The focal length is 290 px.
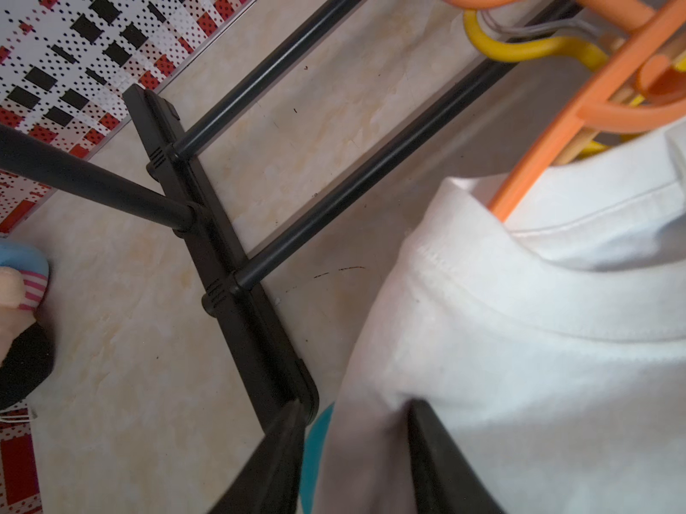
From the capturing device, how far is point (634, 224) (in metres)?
0.092

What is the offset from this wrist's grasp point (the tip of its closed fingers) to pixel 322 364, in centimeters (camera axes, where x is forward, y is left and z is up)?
(14.9, 2.0, -3.5)

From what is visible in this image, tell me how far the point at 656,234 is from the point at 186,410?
345mm

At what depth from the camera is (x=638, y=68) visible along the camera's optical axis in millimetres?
88

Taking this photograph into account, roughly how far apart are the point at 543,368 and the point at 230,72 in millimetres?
405

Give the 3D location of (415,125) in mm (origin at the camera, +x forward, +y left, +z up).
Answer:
(223, -57, 96)

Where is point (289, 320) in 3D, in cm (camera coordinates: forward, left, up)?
(26.2, 4.7, -5.3)

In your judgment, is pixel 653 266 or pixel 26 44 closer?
pixel 653 266

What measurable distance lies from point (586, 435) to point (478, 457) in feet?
0.106

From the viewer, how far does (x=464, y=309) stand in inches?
3.34

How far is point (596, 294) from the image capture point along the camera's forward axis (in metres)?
0.088

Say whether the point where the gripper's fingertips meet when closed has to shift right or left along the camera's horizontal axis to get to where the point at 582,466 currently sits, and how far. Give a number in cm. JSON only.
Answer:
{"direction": "right", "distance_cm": 6.6}

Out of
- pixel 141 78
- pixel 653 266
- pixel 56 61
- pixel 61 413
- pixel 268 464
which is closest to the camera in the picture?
pixel 268 464

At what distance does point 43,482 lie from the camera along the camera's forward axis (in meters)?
0.318

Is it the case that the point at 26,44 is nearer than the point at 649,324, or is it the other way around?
the point at 649,324

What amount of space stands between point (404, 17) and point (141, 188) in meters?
0.283

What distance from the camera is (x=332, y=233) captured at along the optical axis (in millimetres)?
264

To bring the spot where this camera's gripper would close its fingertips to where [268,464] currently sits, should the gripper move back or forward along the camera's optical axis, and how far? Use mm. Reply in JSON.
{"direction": "back", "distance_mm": 27}

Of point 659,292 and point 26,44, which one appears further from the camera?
point 26,44

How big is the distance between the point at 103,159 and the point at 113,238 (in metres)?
0.117

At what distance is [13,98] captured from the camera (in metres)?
0.355

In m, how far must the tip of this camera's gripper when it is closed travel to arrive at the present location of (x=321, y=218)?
0.162

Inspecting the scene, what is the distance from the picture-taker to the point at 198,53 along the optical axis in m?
0.391

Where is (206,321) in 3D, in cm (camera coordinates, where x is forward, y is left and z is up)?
(29.0, 13.3, -6.0)

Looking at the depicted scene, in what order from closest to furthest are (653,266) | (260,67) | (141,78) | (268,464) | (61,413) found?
(268,464)
(653,266)
(260,67)
(61,413)
(141,78)

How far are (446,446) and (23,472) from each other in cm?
51.3

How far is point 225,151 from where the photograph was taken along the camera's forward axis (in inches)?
12.79
